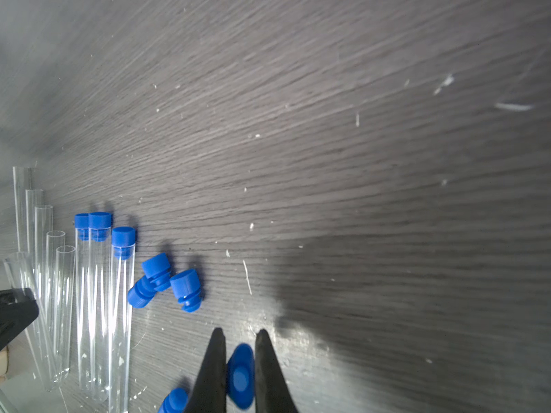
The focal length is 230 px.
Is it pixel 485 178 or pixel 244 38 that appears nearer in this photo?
pixel 485 178

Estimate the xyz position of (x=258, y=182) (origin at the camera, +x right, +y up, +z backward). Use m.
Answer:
(-0.009, 0.011, -0.113)

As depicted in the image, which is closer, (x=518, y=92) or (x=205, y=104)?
(x=518, y=92)

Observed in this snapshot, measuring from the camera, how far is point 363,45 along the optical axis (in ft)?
0.295

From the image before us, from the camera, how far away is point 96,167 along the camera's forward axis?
181 mm

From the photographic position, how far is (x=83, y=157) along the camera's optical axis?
19.1 centimetres

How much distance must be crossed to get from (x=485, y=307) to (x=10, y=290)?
12.07 inches

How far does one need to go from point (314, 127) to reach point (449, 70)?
0.044 meters

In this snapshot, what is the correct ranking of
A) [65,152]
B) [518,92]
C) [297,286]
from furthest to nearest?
[65,152] > [297,286] > [518,92]

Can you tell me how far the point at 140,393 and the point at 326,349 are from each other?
17.4cm

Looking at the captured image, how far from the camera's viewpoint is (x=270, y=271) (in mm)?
114

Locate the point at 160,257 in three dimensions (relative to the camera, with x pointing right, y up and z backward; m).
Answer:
(-0.073, -0.031, -0.139)

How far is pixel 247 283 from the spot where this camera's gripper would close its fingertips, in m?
0.031

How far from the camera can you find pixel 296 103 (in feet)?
0.335

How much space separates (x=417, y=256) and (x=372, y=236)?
15mm

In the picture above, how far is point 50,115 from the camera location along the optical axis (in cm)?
22.0

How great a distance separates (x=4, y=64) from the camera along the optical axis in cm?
28.2

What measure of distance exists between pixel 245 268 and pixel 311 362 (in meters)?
0.050

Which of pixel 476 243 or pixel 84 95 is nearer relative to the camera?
pixel 476 243

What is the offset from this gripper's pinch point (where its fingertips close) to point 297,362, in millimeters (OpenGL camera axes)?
(20, -18, -18)

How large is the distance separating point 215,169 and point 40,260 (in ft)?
0.967

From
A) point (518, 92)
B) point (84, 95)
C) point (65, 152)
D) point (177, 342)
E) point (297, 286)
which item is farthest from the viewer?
point (65, 152)

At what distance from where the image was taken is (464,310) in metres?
0.083

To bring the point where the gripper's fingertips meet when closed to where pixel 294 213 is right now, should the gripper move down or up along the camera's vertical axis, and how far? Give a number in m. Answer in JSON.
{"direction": "up", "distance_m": 0.048}

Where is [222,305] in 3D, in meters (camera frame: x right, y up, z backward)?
(-0.031, -0.054, -0.130)

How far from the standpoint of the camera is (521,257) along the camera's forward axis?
76 millimetres

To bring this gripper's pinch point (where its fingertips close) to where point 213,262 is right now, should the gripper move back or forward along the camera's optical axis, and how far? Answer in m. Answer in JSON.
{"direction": "forward", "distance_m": 0.036}
